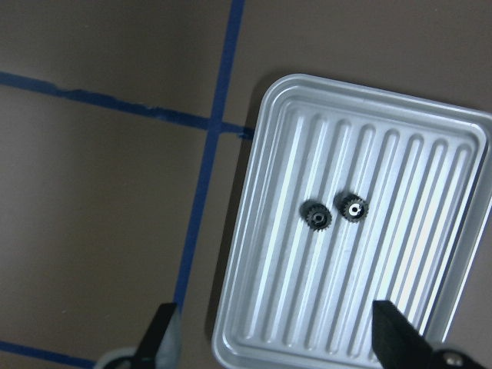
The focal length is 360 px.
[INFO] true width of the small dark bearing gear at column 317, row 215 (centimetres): 2.0
